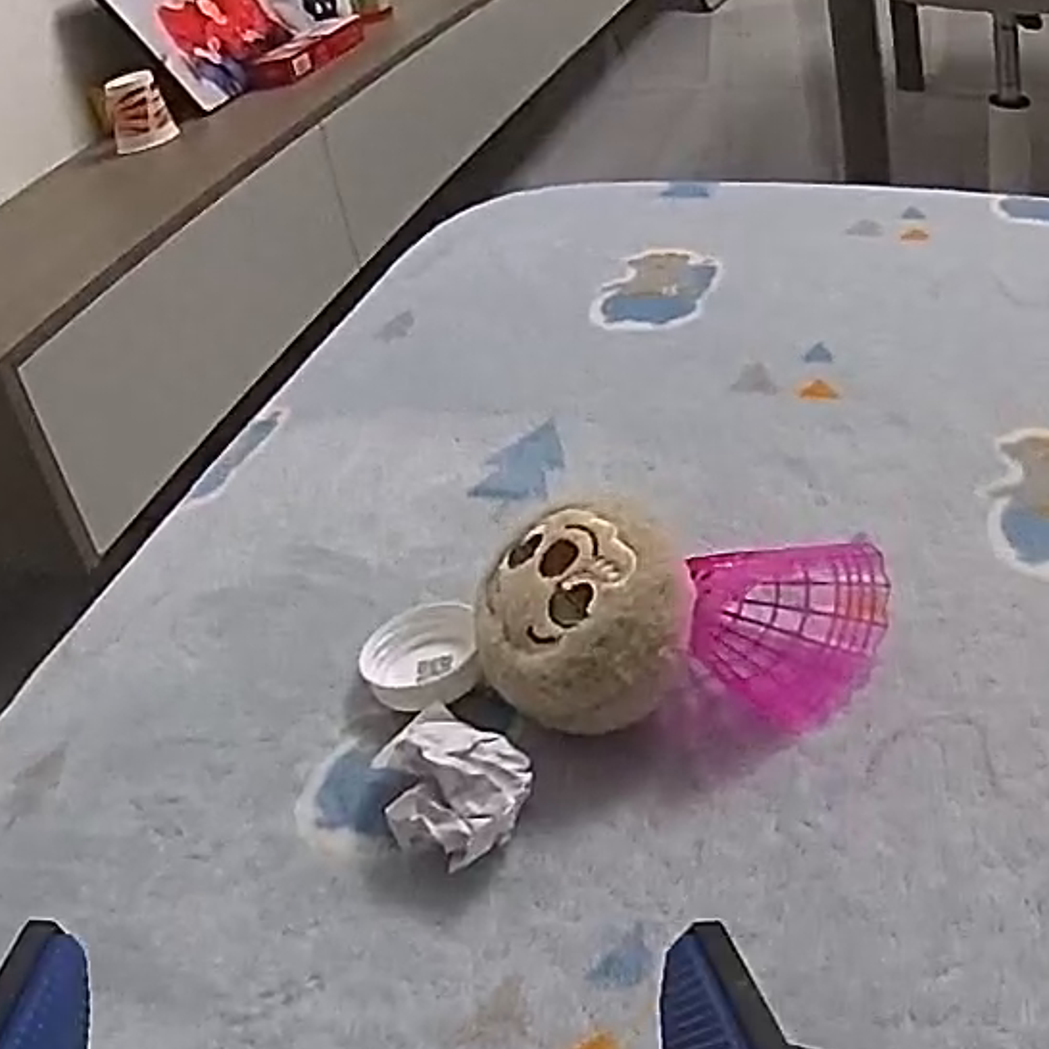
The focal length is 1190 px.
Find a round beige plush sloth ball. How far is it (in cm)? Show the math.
Location: (585, 596)
Edges: (553, 729), (609, 504)
Size in pixels = sqrt((609 - 553)^2 + (729 - 504)^2) = 232 px
True size ≈ 6.6 cm
Distance from the camera = focal length * true size / size in pixels = 1190 * 6.6 / 232 = 33.9 cm
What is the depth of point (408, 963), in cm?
29.4
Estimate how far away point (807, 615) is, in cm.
32.0
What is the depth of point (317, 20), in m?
1.439
